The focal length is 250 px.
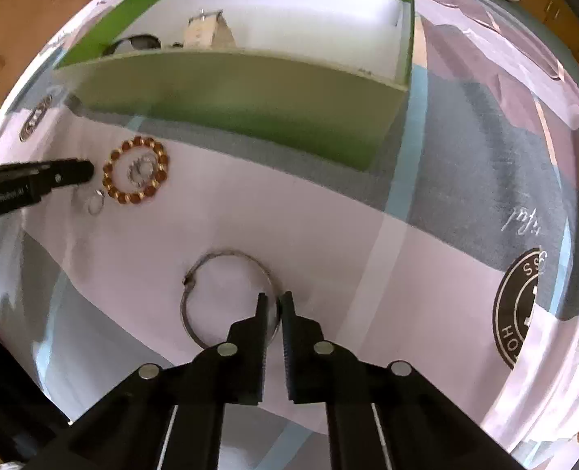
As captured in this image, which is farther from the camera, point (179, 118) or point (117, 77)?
point (179, 118)

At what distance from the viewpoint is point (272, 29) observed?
178mm

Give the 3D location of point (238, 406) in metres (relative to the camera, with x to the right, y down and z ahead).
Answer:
(-0.027, 0.098, 0.117)

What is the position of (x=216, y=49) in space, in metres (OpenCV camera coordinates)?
(-0.030, -0.081, 0.084)

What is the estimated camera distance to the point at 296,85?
94mm

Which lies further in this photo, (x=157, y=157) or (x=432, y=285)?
(x=157, y=157)

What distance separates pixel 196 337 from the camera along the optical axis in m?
0.127

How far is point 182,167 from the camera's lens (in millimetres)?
150

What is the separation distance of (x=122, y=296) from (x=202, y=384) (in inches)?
4.41

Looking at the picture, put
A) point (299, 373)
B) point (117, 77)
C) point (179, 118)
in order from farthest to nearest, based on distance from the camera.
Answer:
point (179, 118) → point (117, 77) → point (299, 373)

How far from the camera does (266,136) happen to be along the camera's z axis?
0.484 ft

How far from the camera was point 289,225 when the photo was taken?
138mm

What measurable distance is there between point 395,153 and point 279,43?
139mm

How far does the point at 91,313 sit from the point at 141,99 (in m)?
0.160

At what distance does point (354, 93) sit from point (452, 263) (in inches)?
4.41

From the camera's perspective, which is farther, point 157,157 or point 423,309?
point 157,157

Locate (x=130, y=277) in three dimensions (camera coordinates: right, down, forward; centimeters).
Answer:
(-10.2, 2.8, 13.5)

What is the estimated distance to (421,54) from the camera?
0.546 feet

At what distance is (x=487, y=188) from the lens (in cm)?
13.7

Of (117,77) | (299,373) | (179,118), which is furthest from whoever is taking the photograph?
(179,118)

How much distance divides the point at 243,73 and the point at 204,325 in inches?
5.17

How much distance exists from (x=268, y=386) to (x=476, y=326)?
13.4 cm

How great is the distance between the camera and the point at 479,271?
0.127m
